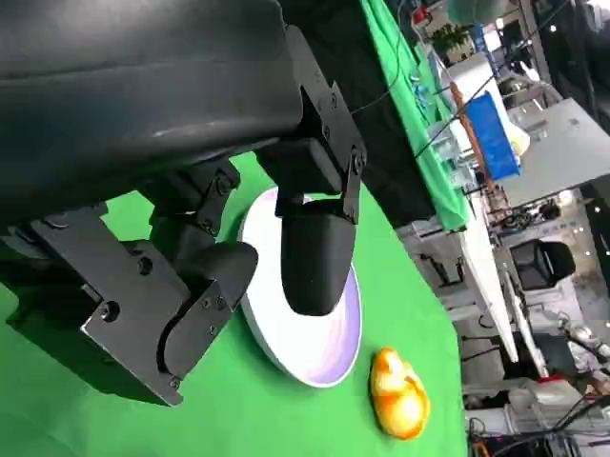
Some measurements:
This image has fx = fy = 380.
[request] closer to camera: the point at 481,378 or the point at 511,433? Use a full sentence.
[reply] In the depth comparison of the point at 481,378 and the point at 511,433, the closer one is the point at 511,433.
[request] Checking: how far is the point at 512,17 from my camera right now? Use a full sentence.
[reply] The distance from the camera to the point at 512,17 is 3.59 meters.
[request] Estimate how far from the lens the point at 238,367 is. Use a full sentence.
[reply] Measured from the camera, the point at 238,367 is 0.28 meters away.
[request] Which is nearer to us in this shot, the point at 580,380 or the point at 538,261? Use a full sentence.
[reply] When the point at 580,380 and the point at 538,261 are compared by distance to the camera, the closer is the point at 580,380.
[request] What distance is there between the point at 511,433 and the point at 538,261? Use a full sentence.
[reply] From the point at 511,433 to the point at 538,261 it is 1.49 meters.
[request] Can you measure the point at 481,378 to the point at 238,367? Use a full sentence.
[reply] From the point at 481,378 to the point at 238,367 it is 3.19 meters.
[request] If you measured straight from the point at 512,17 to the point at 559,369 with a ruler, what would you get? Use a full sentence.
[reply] The real-world distance between the point at 512,17 and the point at 559,369 is approximately 3.22 meters.
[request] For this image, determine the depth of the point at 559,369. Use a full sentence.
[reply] Seen from the camera, the point at 559,369 lies at a depth of 2.46 meters.
